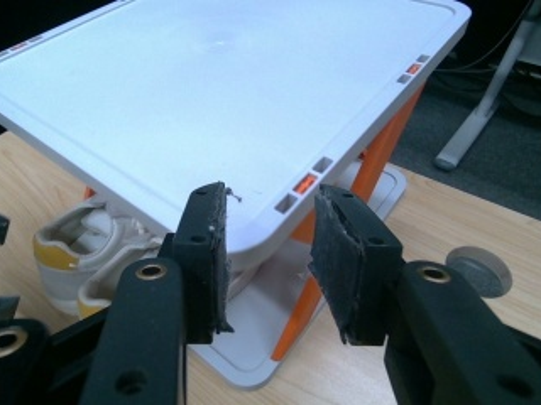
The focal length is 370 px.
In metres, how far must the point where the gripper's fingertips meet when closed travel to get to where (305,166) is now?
0.048

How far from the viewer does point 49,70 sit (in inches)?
8.67

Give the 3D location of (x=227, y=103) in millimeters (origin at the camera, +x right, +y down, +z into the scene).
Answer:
(-23, -52, 190)

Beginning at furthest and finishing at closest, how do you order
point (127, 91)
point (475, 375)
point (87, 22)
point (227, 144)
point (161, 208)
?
1. point (87, 22)
2. point (127, 91)
3. point (227, 144)
4. point (161, 208)
5. point (475, 375)

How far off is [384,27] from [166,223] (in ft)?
0.651

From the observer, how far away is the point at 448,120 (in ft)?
4.966

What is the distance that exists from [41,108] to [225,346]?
0.196m

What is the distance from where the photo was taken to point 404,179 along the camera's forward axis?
37.4 centimetres

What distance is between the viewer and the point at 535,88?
164.0cm

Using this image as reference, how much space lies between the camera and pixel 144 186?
5.82 inches

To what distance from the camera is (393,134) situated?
217mm

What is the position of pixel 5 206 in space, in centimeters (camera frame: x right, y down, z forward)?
(-28.3, 0.5, 36.9)

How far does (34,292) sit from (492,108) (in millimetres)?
1641

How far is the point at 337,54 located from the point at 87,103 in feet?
0.481

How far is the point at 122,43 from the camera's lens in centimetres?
24.2

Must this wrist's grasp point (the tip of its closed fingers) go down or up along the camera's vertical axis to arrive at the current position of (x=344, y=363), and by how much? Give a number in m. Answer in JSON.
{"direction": "down", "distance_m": 0.109}

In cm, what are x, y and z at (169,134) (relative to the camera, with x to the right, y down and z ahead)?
(-4.9, -3.3, 17.4)

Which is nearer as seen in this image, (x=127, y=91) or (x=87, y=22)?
(x=127, y=91)

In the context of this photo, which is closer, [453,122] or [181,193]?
[181,193]

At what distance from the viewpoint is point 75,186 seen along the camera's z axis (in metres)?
0.387

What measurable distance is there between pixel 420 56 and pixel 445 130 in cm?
140.3

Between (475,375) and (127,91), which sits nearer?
(475,375)

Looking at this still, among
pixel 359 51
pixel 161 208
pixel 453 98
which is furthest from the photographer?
pixel 453 98

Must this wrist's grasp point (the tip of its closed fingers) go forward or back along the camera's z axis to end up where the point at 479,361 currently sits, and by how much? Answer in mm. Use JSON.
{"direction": "back", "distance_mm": 63}

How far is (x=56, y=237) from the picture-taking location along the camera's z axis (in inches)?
10.25

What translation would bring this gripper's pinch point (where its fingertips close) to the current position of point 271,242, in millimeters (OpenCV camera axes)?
(0, 8, 21)

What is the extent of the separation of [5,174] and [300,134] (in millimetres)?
395
